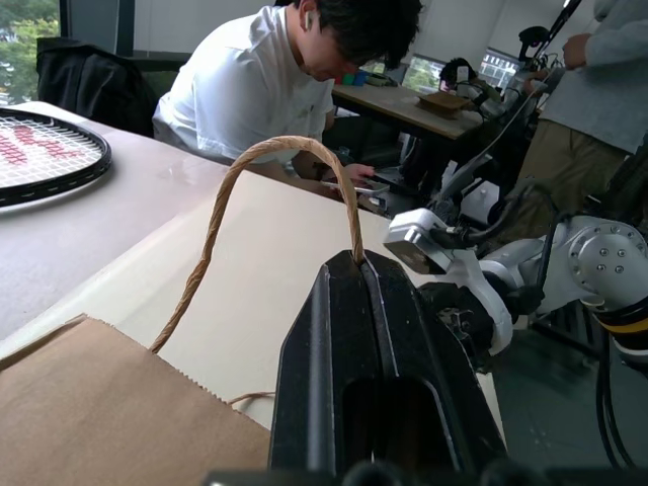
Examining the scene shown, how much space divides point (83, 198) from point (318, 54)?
0.511 meters

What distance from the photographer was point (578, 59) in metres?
1.171

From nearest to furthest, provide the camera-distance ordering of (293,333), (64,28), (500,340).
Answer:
(293,333), (500,340), (64,28)

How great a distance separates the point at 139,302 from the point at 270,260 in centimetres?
15.4

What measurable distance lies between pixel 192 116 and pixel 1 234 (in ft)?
1.813

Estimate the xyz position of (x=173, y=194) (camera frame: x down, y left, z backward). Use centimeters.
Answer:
(-6.6, 20.7, -54.5)

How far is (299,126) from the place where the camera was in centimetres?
98.1

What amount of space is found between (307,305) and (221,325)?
0.997 feet

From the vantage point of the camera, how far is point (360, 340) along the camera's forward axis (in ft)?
0.214

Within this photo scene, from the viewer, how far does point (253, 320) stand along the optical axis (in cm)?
37.5

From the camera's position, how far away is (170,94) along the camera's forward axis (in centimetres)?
93.0

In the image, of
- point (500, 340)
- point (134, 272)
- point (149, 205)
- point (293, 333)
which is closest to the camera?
point (293, 333)

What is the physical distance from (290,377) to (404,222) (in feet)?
0.776

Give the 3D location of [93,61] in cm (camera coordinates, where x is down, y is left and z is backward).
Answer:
(-39.2, 49.7, -85.1)

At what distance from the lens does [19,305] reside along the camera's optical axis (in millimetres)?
319

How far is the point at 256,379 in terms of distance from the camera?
0.317 meters

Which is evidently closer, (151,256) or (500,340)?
(500,340)

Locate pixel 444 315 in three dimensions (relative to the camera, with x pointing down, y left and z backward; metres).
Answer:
(0.049, -0.081, -0.272)

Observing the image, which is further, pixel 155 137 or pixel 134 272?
pixel 155 137

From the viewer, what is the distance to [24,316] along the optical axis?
0.311 m

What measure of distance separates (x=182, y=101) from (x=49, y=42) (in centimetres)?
30.2

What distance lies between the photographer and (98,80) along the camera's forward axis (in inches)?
33.09

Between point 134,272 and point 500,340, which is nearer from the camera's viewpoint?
point 500,340
